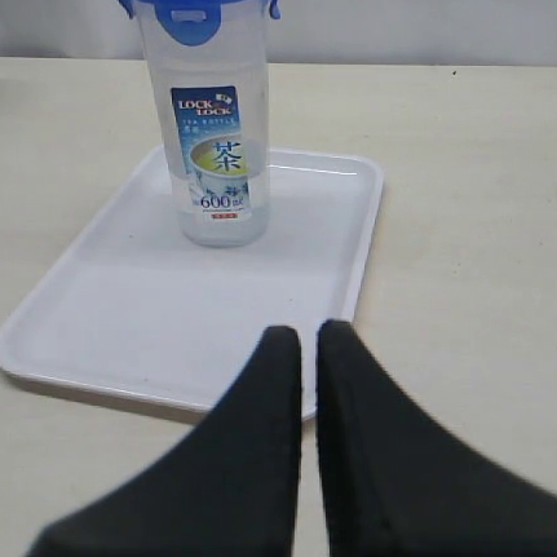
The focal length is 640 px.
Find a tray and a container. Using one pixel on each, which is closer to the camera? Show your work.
Tray: pixel (145, 314), depth ≈ 39.8 cm
Container: pixel (202, 4), depth ≈ 32.2 cm
Comparison: 32.2 < 39.8
Closer: container
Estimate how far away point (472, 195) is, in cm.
50.2
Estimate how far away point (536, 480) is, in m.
0.305
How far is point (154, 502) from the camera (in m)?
0.060
